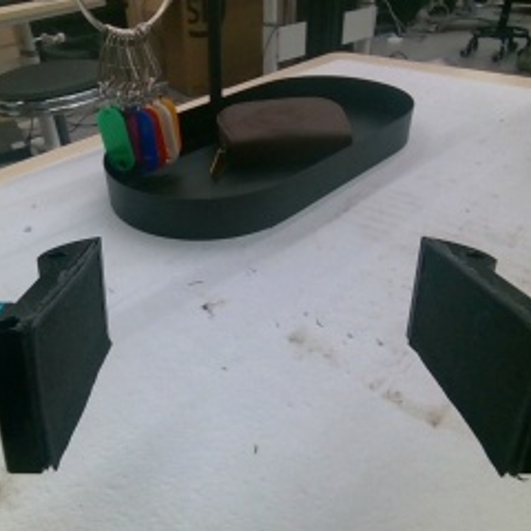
Determine the length of the brown pouch at (284, 131). (Unit: inches)

Somewhere around 4.3 inches.

For the black tray at (180, 204) and the brown pouch at (284, 131), which is farther from the camera?

That would be the brown pouch.

